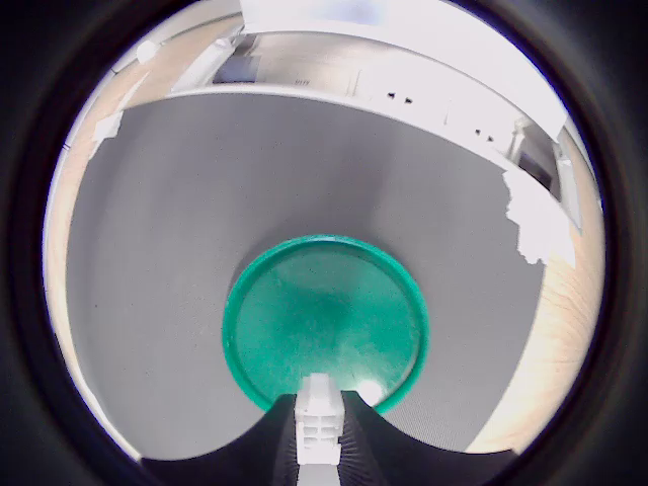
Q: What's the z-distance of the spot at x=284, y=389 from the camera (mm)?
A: 110 millimetres
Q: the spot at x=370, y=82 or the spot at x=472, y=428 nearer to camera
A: the spot at x=472, y=428
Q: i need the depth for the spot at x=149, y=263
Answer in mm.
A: 122 millimetres
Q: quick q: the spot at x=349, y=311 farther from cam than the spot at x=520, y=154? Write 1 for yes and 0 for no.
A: 0
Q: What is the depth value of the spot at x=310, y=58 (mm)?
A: 198 millimetres
